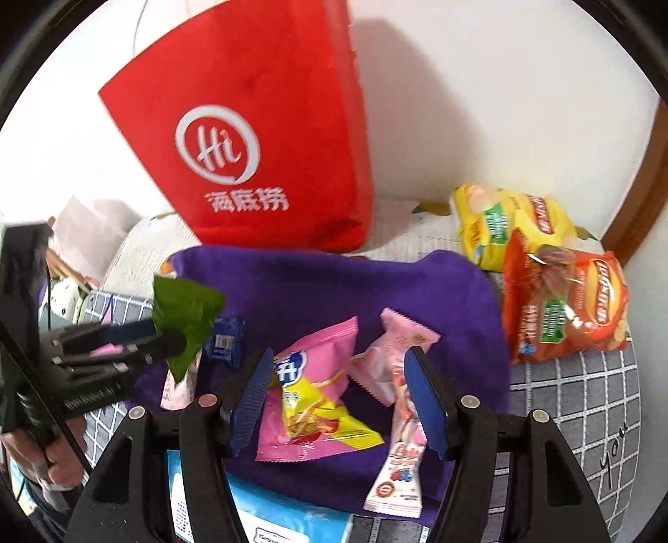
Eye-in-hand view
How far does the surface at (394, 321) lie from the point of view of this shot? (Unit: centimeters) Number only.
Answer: 21.6
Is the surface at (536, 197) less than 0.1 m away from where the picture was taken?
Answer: No.
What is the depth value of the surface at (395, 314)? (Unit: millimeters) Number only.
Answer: 220
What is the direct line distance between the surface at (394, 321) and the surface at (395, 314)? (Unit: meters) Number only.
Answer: 0.007
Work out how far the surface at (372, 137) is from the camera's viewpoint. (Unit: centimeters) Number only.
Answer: 27.0
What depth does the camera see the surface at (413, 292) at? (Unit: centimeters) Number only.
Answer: 22.7
